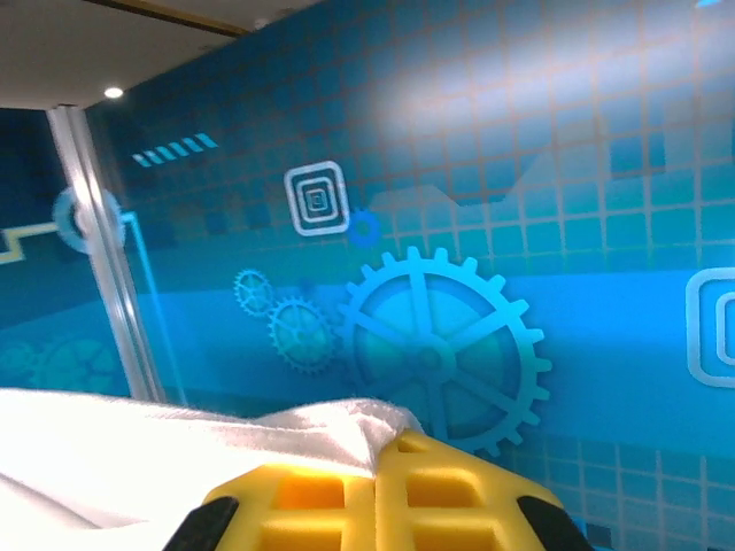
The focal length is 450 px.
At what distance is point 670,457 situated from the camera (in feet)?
1.49

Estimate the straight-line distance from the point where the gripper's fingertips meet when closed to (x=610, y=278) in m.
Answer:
0.42

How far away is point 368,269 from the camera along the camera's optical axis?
57.9 centimetres

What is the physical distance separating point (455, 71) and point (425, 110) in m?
0.05

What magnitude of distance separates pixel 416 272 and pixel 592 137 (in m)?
0.23

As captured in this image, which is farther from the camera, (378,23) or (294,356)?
(294,356)

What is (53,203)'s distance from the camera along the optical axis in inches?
30.07

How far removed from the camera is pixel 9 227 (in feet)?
2.33

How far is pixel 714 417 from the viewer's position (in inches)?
16.71

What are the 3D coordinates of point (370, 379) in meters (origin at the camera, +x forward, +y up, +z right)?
(0.626, -0.138, 0.002)

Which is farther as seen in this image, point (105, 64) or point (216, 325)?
point (216, 325)

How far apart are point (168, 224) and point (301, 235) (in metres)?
0.28

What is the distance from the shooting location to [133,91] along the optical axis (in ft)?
2.30

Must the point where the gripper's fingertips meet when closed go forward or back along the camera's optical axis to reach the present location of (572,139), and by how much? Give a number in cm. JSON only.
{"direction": "forward", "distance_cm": 33.1}

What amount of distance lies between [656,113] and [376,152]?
28.0cm

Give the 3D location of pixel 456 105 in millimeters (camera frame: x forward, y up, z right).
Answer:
(469, 183, 91)

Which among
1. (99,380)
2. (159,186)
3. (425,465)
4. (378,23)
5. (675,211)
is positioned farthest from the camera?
(99,380)

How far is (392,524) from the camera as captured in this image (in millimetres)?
57

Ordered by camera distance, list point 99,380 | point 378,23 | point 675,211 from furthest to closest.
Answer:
point 99,380, point 378,23, point 675,211

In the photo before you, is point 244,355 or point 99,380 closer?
point 244,355

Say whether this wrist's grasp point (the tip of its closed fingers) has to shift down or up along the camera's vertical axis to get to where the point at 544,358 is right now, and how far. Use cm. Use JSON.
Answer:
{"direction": "down", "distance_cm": 5.2}

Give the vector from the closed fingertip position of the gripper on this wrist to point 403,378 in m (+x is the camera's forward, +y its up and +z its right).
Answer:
(0.504, -0.096, 0.044)

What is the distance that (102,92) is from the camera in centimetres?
70.5

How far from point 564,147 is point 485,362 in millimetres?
252

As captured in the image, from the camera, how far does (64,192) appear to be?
77.9 cm

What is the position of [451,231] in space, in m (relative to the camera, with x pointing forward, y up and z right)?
(0.509, 0.055, 0.093)

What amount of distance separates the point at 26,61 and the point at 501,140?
1.905 feet
